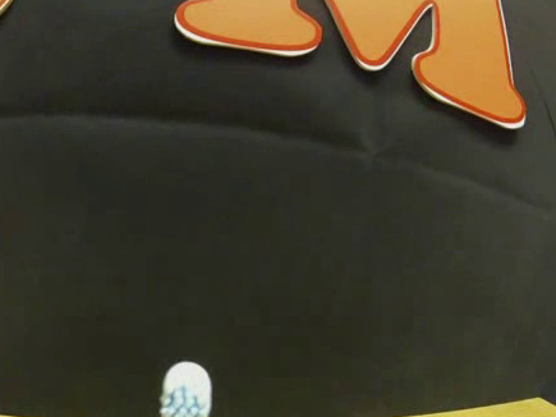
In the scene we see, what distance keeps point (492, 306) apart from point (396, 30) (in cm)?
36.6

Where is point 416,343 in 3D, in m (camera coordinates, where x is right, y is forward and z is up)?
(0.165, 0.429, -0.162)

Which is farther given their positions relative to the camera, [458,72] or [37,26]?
[458,72]

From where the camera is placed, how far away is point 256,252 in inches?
14.25

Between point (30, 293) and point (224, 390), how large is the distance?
221 mm

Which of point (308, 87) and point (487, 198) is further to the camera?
point (487, 198)

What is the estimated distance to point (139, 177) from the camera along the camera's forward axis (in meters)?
0.328

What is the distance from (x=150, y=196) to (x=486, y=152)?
0.370m

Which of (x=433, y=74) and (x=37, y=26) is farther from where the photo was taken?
(x=433, y=74)

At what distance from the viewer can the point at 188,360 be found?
0.353 m

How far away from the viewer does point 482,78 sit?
40.1 cm

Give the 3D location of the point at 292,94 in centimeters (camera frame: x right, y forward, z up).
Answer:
(1.7, 35.8, 11.8)

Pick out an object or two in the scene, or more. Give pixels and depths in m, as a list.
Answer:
- black cloth wall [86,229]: 0.318 m

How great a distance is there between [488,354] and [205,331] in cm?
38.2

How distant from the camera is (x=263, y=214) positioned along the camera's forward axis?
0.360 m

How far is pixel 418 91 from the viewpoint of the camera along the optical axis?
0.394 meters

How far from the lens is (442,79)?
389 mm

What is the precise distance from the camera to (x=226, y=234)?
1.158 ft
